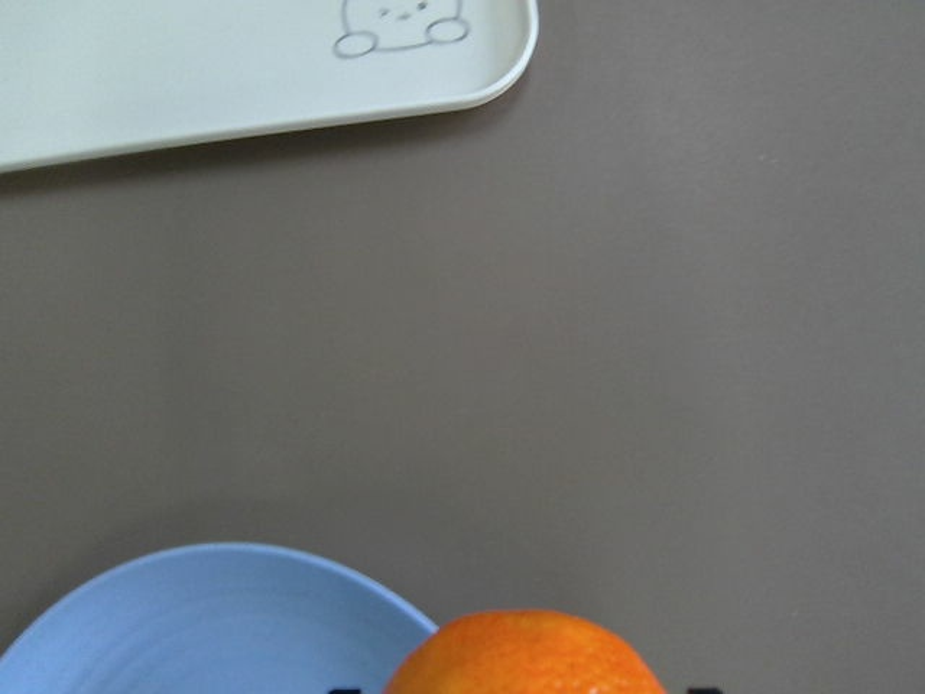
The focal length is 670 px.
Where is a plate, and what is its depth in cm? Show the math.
Position in the image: (200, 618)
Edge pixels: (38, 618), (428, 618)
Span in pixels = 428 − 38 = 390 px
True span ≈ 14.6 cm
Distance = focal length × true span / span in pixels = 670 × 14.6 / 390 = 25.1 cm
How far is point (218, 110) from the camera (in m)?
0.299
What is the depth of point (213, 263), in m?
0.290
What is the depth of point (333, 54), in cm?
29.6
